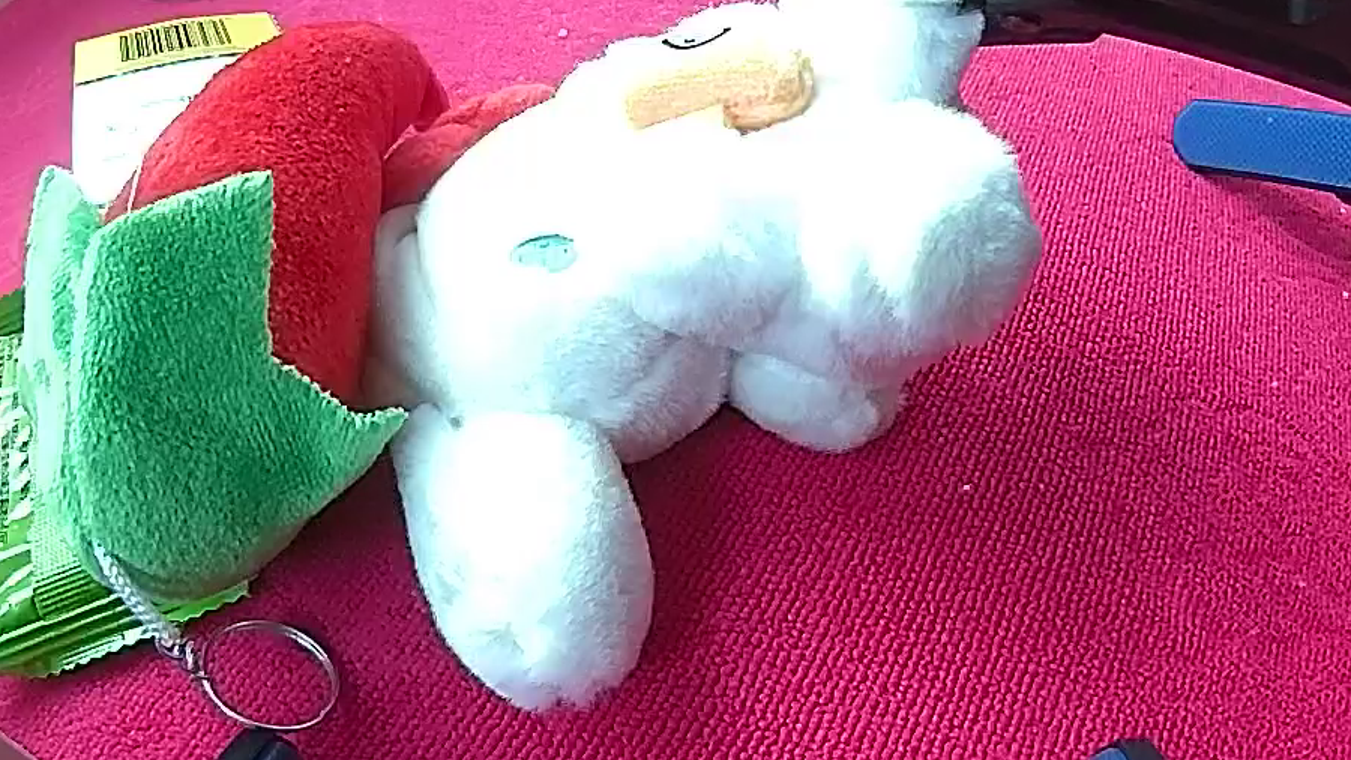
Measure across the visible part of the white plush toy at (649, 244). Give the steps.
Real size ≈ 6.6 cm
Edge pixels: (526, 113), (843, 450)
Size in pixels = √((843 − 526)² + (450 − 113)²) = 463 px
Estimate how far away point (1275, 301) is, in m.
0.166
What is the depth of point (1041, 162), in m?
0.190
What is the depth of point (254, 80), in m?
0.109
